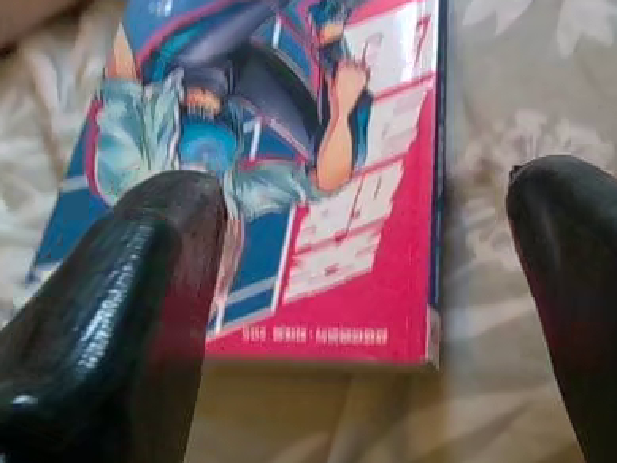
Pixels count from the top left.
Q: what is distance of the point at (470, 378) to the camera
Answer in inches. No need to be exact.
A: Around 8 inches.
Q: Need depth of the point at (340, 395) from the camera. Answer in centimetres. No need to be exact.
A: Around 21 centimetres.
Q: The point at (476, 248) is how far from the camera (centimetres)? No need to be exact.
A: It's about 21 centimetres away.
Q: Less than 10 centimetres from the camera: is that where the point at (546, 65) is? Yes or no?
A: No
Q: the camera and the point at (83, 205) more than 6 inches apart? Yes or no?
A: Yes
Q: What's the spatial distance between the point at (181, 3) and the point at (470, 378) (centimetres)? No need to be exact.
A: Roughly 21 centimetres in a straight line.
